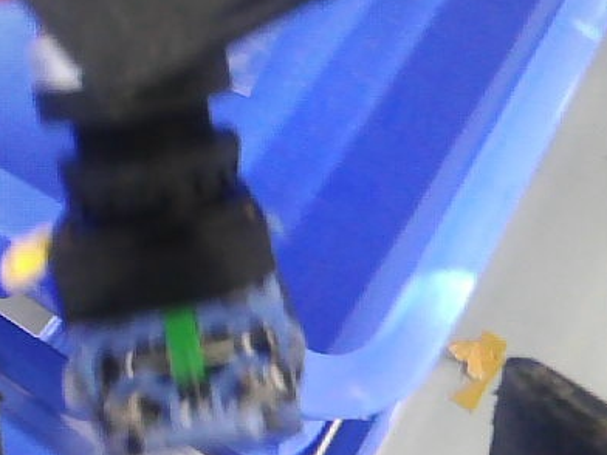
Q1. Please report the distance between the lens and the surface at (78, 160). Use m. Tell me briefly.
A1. Somewhere near 0.109 m.

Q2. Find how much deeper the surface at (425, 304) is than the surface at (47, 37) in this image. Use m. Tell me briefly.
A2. Around 0.104 m, I think.

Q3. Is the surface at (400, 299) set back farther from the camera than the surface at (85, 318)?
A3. Yes

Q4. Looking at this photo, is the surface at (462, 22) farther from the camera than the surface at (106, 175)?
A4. Yes

